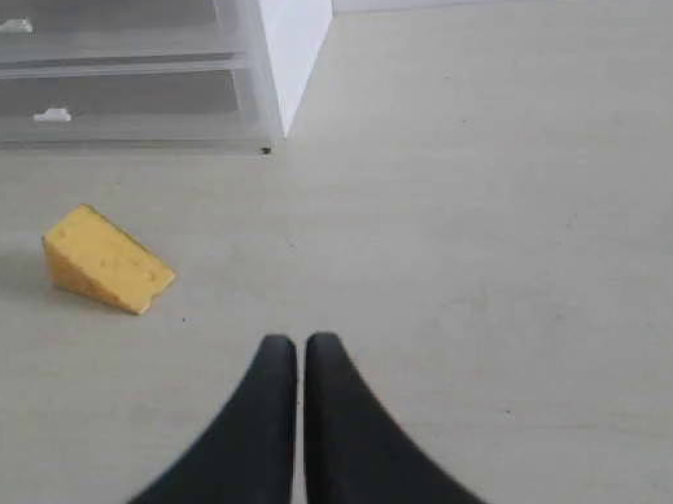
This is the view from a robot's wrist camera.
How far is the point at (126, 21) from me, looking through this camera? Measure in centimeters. About 43.1 centimeters
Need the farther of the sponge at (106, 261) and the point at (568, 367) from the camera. The sponge at (106, 261)
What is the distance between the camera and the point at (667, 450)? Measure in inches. About 10.8 inches
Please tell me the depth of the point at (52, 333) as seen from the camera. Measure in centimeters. About 36.2 centimeters
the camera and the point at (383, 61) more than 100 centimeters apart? No
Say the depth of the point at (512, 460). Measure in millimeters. About 277 millimeters
